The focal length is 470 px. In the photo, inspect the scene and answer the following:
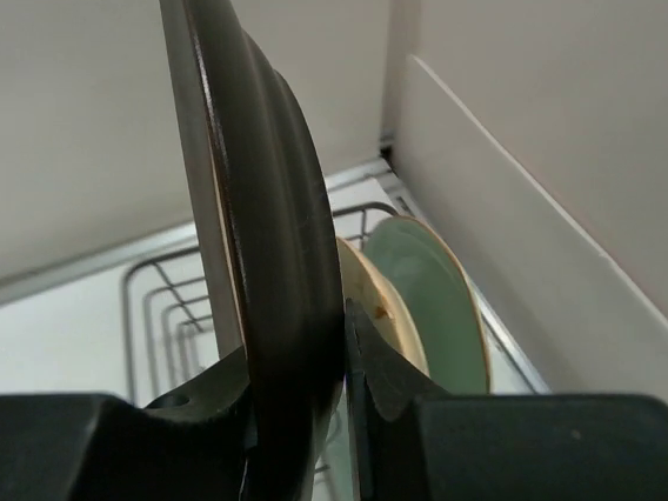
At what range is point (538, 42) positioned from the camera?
0.358m

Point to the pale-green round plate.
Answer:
(435, 313)

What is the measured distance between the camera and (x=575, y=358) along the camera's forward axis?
1.451 feet

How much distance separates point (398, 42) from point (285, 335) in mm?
495

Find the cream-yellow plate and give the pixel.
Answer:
(373, 307)

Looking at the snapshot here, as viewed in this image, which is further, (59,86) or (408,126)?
(408,126)

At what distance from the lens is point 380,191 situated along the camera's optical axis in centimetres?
60.0

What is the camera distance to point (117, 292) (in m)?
0.506

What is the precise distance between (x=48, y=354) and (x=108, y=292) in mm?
83

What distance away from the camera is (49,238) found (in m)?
0.520

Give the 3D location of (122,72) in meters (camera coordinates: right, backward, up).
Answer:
(-0.189, -0.414, 0.159)

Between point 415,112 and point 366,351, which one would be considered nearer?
point 366,351

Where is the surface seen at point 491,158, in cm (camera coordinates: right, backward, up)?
(15.9, -47.0, 9.4)

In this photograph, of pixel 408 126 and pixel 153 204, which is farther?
pixel 408 126

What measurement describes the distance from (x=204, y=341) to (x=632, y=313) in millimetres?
388

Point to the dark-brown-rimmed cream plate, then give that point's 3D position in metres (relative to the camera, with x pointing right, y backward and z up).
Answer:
(253, 201), at (-0.015, -0.088, 0.009)

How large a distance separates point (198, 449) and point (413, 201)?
21.97 inches

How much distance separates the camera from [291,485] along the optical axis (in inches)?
3.68

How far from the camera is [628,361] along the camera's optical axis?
38.2 cm

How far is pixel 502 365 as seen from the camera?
46.9 cm
